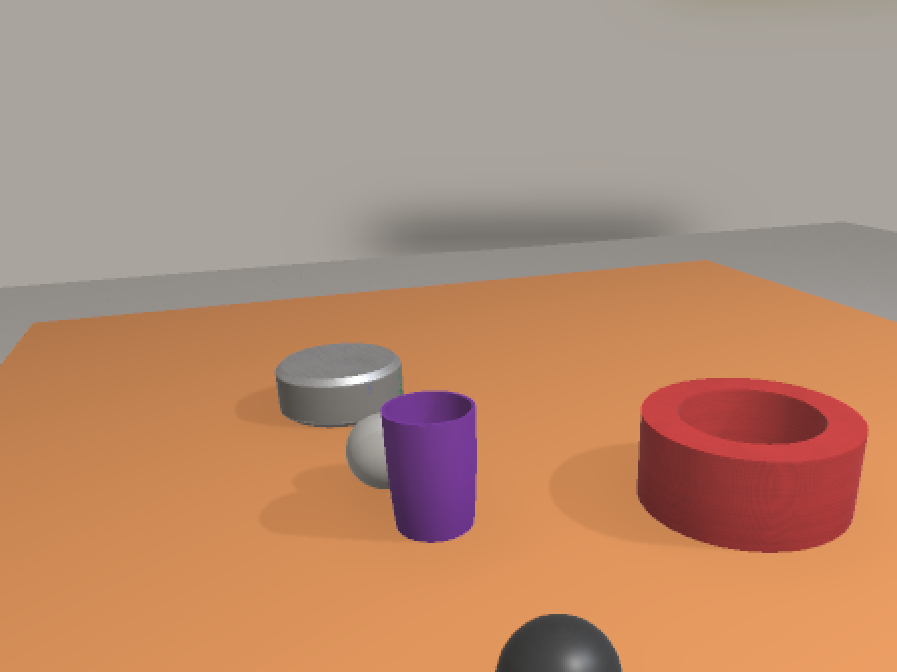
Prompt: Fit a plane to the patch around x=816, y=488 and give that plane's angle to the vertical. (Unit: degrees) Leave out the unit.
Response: 0

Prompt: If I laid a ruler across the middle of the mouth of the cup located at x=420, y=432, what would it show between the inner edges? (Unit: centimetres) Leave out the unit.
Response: 4.2

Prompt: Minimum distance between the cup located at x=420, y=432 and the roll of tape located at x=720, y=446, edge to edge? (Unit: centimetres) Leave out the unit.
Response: 8.7

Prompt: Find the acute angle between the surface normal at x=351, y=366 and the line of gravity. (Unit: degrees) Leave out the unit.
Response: 1

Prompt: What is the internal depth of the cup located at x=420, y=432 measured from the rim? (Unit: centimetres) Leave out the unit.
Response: 5.7

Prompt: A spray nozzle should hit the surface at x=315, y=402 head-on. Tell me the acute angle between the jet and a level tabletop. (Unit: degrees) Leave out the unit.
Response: 0

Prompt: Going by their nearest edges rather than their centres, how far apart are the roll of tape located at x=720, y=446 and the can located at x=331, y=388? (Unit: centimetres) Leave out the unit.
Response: 18.3

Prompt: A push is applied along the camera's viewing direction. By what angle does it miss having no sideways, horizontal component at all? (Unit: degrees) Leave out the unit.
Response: 73

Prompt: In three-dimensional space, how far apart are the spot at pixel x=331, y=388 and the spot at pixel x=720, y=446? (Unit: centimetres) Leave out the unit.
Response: 25.6

